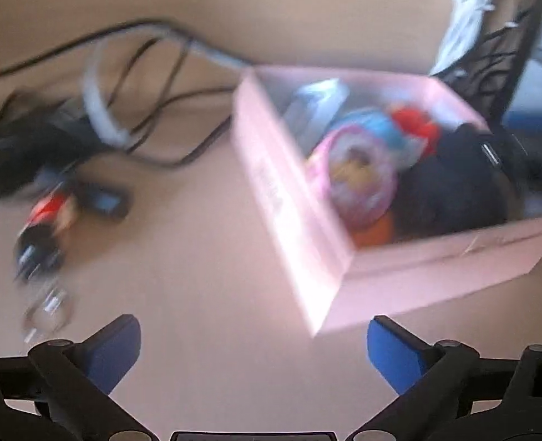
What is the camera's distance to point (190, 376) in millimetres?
195

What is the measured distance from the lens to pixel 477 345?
229 mm

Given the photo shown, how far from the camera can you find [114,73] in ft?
1.045

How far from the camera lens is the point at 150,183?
0.293m

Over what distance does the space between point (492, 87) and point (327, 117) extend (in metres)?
0.247

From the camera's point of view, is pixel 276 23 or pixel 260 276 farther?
pixel 276 23

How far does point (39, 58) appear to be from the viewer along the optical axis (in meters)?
0.244

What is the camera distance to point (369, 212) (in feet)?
0.776

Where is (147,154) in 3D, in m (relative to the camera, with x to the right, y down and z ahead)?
(-0.097, -0.052, 0.315)

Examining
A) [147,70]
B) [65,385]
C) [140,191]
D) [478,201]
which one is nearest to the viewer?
[65,385]

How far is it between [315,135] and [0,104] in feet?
0.864

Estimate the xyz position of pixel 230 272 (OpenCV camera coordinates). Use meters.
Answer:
(-0.024, 0.031, 0.247)

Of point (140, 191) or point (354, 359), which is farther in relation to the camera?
point (140, 191)

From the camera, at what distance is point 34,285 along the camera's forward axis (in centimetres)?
21.5

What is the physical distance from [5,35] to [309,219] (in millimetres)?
275

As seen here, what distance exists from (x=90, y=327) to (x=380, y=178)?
0.607 feet

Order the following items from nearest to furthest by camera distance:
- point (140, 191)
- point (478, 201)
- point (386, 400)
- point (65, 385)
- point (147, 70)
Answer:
point (65, 385) → point (386, 400) → point (478, 201) → point (140, 191) → point (147, 70)

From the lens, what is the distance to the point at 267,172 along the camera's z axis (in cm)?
26.9

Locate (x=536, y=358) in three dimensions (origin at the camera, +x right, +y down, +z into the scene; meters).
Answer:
(0.064, 0.033, 0.081)

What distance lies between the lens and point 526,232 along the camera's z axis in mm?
227

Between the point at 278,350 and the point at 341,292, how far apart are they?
4.7 centimetres

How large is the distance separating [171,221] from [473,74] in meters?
0.364

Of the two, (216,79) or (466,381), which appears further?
(216,79)
